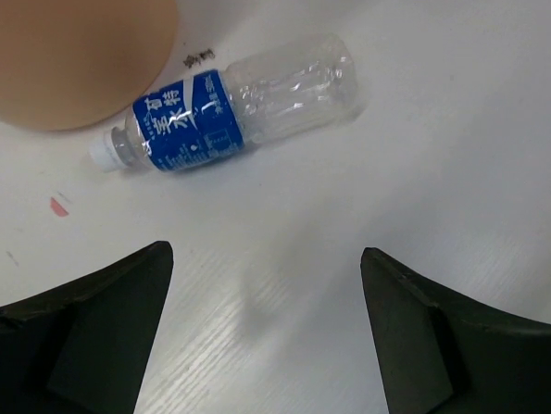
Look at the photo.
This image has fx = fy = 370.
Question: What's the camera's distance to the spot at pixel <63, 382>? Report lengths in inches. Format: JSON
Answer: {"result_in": 3.0}

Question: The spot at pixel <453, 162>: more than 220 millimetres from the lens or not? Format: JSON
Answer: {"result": true}

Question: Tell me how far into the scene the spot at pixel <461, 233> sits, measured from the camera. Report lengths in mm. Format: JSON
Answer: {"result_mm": 288}

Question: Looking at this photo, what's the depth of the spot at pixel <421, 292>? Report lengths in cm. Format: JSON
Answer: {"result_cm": 9.4}

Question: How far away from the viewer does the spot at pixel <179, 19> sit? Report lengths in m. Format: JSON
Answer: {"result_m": 0.350}

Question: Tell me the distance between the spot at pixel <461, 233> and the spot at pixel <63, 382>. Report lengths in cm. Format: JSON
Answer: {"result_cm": 28.7}

